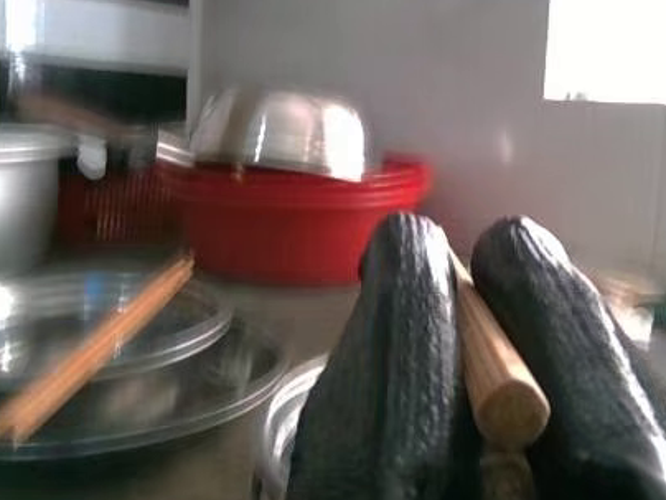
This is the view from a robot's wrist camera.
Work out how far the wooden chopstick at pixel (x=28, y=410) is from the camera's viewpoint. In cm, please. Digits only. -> 23.7
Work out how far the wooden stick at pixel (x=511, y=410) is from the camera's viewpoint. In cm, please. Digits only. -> 6.0
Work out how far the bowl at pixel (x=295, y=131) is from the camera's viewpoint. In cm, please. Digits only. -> 63.8
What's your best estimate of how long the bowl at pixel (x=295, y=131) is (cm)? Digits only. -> 16.8
